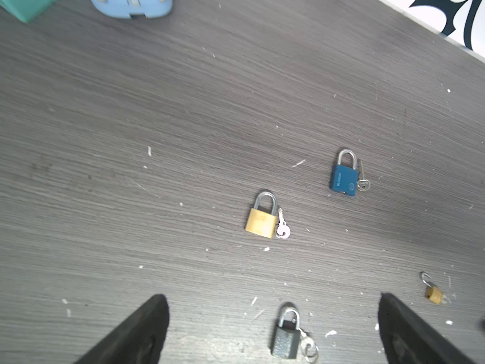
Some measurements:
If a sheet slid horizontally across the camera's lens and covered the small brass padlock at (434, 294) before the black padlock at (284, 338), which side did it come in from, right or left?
Right.
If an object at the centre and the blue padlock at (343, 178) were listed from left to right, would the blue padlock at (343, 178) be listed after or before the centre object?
After.
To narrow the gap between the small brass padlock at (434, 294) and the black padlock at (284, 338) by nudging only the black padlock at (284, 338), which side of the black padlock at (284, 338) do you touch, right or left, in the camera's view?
Left.
